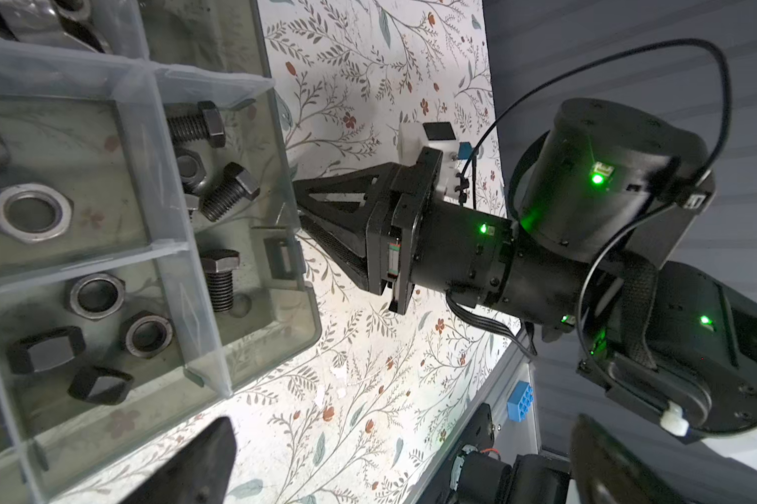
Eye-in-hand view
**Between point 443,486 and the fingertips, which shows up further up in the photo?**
the fingertips

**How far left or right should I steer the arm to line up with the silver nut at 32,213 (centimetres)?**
left 16.5 cm

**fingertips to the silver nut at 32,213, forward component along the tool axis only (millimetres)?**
about 82 mm

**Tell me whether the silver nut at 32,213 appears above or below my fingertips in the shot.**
above

